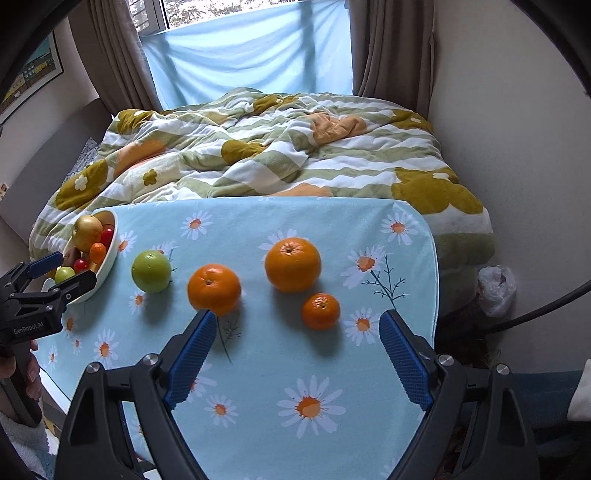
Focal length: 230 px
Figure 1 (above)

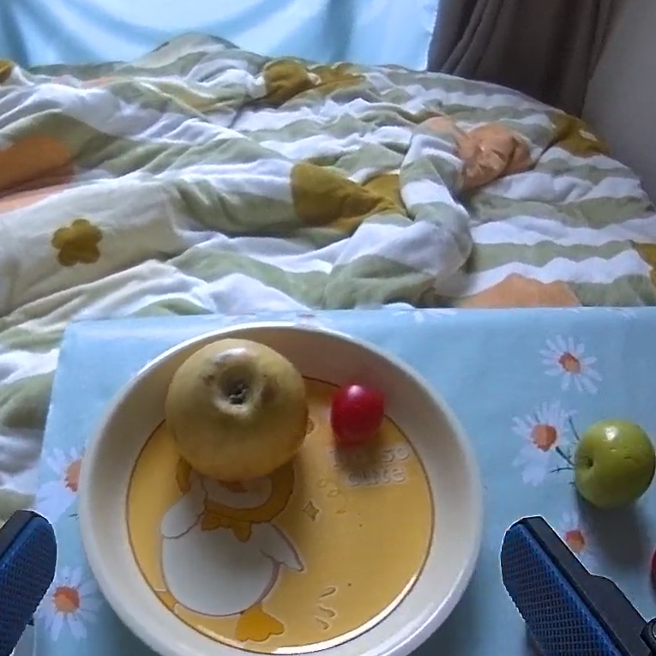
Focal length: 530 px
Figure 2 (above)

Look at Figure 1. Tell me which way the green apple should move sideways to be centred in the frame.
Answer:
right
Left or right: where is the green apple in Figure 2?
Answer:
right
